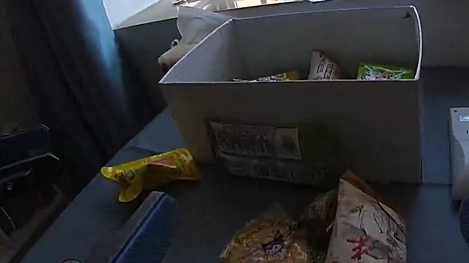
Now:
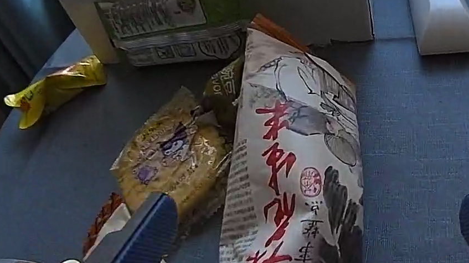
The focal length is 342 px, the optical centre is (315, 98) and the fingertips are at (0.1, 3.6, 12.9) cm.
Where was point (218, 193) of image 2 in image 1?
out of view
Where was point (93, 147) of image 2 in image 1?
[192, 233]
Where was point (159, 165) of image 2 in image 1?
[262, 260]
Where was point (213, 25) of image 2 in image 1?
[307, 161]
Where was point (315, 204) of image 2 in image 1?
out of view
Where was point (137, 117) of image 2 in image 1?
[235, 217]
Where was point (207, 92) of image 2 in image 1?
[304, 216]
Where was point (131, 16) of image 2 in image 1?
[238, 140]
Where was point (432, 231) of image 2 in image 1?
out of view
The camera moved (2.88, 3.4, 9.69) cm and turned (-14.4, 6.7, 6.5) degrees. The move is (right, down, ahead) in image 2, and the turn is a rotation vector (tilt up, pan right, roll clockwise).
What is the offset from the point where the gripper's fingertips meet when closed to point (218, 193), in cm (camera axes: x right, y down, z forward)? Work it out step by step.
In image 1: out of view, so can't triangulate
Depth by eye ~ 17.5 cm
Right of the camera ~ -5.3 cm
Down from the camera ~ 5.2 cm
From the fingertips = (right, down, depth) - fingertips = (-5.3, 5.2, 17.5) - (0.1, 3.6, 12.9) = (-5.4, 1.6, 4.6) cm
Would the fingertips close on that exact spot? no
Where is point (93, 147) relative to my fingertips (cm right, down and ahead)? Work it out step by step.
In image 1: (192, 233)
Lens distortion: too large to triangulate
Depth by eye ~ 23.5 cm
Right of the camera ~ -18.2 cm
Down from the camera ~ 4.1 cm
From the fingertips = (right, down, depth) - fingertips = (-18.2, 4.1, 23.5) - (0.1, 3.6, 12.9) = (-18.3, 0.5, 10.6) cm
Would the fingertips close on that exact spot? no
